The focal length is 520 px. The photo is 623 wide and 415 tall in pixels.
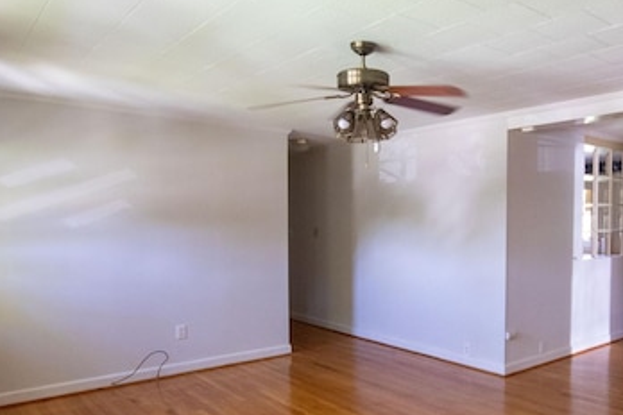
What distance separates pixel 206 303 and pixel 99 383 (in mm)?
1081

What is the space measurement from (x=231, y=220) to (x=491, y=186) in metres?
2.56

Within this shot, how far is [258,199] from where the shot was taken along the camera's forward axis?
5.48 m

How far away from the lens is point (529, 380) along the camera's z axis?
4.27 metres

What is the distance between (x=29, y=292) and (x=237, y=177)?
1.95m

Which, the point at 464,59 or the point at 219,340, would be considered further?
the point at 219,340

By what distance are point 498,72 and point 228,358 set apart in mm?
3746

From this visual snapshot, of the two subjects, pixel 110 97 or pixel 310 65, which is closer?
pixel 310 65

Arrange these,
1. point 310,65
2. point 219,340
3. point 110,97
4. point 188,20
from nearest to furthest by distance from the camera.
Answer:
point 188,20 < point 310,65 < point 110,97 < point 219,340

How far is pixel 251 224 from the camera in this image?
545cm

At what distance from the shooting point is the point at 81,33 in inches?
116

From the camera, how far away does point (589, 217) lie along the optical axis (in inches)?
209

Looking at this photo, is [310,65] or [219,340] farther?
[219,340]

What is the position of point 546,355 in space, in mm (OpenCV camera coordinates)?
(2337, 1472, 4734)

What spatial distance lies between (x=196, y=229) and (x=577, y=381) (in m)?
3.76

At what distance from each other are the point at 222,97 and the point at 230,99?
7 centimetres

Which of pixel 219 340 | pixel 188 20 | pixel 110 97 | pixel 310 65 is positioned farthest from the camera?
pixel 219 340

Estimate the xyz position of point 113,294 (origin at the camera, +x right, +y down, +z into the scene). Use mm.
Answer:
(-1639, 757, 4796)

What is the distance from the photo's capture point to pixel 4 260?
4.41 meters

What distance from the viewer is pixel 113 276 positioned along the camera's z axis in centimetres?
480

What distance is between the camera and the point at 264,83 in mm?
3710

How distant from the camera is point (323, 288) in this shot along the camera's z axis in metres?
6.93

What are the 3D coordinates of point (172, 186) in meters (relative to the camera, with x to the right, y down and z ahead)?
(-1.22, -0.18, 5.06)
